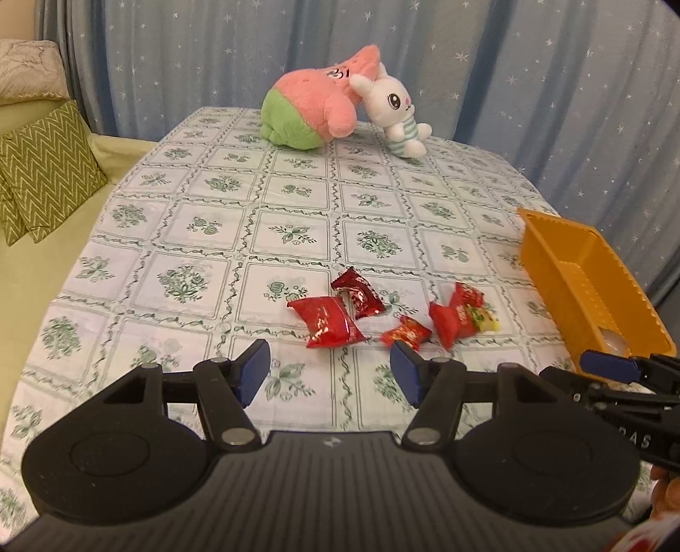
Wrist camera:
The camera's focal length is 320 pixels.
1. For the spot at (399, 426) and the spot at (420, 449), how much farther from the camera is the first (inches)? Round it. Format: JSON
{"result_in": 6}
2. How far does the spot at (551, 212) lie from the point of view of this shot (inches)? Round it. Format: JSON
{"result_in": 21}
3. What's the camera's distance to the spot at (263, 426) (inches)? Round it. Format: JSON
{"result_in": 8}
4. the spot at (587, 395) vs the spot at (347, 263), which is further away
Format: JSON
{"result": "spot at (347, 263)"}
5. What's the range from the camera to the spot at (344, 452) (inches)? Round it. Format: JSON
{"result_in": 2}
